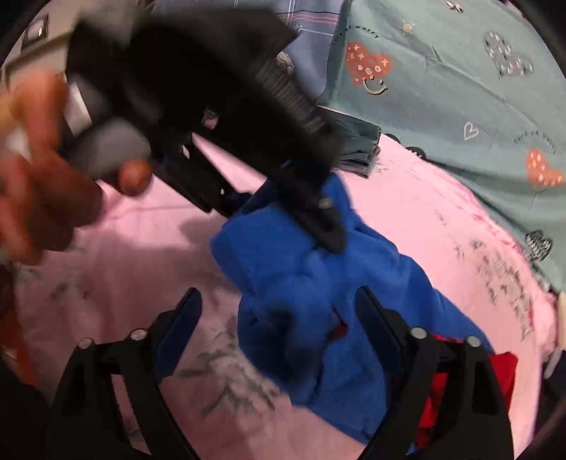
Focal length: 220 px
[INFO] the spot at pixel 259,154 camera depth: 9 centimeters
[INFO] the spot at pixel 421,119 camera depth: 44 centimeters
[INFO] the spot at pixel 455,247 camera depth: 30 centimeters
[INFO] the spot at pixel 384,342 camera depth: 7 centimeters
[INFO] the spot at pixel 228,209 camera depth: 15 centimeters
[INFO] the spot at pixel 128,98 camera depth: 5 centimeters
